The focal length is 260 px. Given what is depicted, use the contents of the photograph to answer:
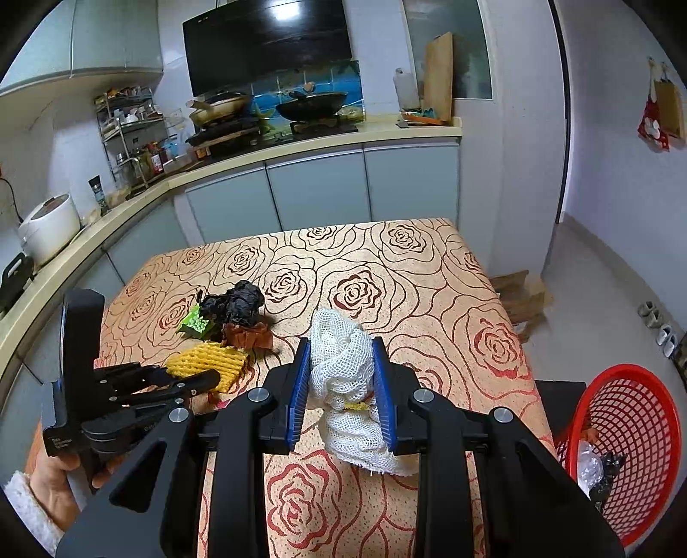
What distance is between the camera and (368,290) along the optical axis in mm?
309

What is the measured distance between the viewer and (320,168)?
899 millimetres

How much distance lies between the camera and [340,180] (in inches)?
36.69

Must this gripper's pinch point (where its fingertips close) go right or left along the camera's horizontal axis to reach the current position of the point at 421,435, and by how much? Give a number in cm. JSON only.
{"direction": "right", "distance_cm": 2.1}

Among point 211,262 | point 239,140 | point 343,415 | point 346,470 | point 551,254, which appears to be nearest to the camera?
point 343,415

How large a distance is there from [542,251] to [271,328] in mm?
1063

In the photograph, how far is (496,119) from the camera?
576mm

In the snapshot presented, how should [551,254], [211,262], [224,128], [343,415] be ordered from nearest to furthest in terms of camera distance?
[343,415] → [211,262] → [224,128] → [551,254]

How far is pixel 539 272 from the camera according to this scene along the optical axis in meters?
0.904

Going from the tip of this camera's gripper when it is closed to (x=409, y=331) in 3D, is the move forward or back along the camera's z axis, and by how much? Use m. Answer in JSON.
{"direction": "forward", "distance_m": 0.121}

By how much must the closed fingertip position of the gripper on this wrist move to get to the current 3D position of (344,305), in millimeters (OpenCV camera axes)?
(2, -10, 166)

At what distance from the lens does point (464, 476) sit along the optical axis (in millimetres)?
43

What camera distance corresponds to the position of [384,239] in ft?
1.304

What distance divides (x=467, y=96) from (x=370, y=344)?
99.5 centimetres

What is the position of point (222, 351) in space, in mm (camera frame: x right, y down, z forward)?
(-113, 67, 228)

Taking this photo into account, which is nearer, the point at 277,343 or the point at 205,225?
the point at 277,343

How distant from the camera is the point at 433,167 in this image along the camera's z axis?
905mm

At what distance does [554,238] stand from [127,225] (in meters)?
2.441

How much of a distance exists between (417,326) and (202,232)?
105.7 centimetres

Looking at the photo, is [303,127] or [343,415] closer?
[343,415]

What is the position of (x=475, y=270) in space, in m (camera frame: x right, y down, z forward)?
(0.171, -0.015, 0.307)

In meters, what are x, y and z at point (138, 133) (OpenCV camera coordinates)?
(-1.082, -0.791, 0.922)

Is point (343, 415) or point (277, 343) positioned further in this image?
point (277, 343)

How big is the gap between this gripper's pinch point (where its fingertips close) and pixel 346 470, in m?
0.101

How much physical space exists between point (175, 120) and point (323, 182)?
109.5 centimetres

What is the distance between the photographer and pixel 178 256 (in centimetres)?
47.9
